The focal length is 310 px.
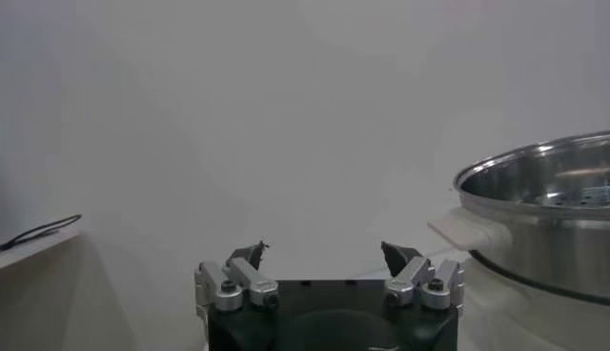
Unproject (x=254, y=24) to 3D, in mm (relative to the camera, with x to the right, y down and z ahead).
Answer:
(-99, -293, 600)

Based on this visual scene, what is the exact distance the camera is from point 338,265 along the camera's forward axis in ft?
2.261

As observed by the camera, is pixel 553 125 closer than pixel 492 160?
No

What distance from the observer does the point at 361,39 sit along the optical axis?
0.610m

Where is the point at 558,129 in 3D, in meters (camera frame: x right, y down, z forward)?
(0.523, -0.099, 0.645)

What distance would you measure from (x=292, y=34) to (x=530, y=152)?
0.449m

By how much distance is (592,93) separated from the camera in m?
0.631

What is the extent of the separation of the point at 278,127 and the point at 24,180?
544mm

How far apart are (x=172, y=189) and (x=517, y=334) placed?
61.2cm

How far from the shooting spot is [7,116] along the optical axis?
2.047 ft

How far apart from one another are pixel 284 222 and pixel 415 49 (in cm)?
43.9

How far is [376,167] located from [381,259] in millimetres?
205

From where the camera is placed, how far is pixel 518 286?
28.0 cm

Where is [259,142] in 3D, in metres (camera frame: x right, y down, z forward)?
(-0.095, -0.070, 0.640)

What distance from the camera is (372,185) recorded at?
0.661 metres

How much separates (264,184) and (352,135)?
0.679 ft

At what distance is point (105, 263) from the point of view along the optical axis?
2.244 feet

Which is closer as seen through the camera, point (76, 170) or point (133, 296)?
point (76, 170)

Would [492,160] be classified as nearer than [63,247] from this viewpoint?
Yes

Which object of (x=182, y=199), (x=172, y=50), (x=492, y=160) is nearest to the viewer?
(x=492, y=160)

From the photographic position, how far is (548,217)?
0.240 meters

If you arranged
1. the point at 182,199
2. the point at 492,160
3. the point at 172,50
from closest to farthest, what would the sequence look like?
1. the point at 492,160
2. the point at 172,50
3. the point at 182,199

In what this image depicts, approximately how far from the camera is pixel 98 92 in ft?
2.023
